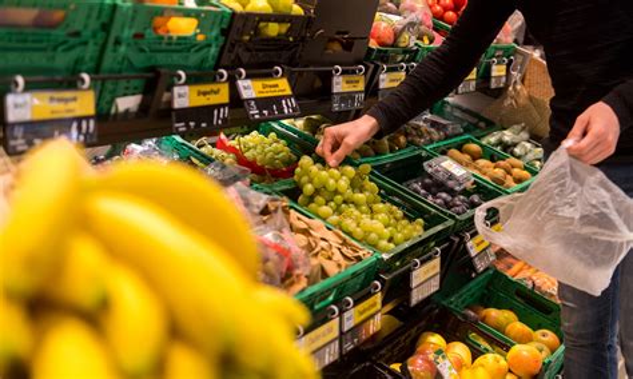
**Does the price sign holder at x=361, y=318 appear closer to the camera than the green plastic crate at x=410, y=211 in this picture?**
yes

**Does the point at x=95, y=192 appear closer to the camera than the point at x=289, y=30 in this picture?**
yes

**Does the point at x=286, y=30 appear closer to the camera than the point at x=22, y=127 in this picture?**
no

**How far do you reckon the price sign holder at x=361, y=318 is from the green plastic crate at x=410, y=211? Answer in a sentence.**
The distance is about 0.56 metres.

